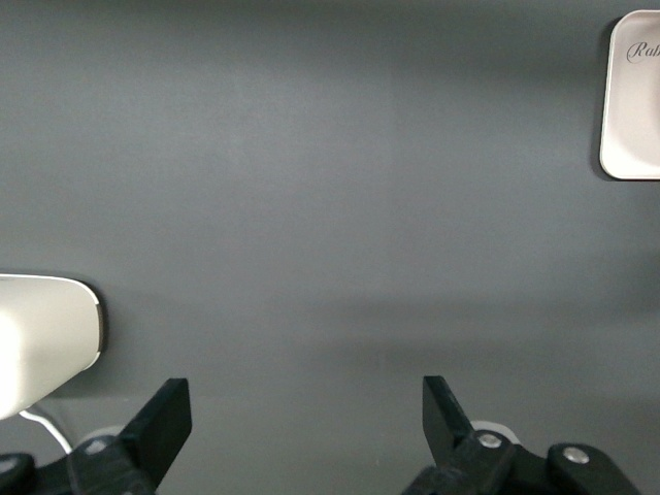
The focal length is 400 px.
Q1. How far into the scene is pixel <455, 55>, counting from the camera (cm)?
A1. about 53.8 centimeters

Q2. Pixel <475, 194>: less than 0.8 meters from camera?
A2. yes

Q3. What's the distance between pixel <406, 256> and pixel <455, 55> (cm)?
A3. about 28.2 centimeters

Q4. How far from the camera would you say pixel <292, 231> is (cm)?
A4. about 56.2 centimeters

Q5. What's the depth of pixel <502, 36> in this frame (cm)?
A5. about 53.7 centimeters

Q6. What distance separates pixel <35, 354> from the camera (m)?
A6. about 0.426 meters

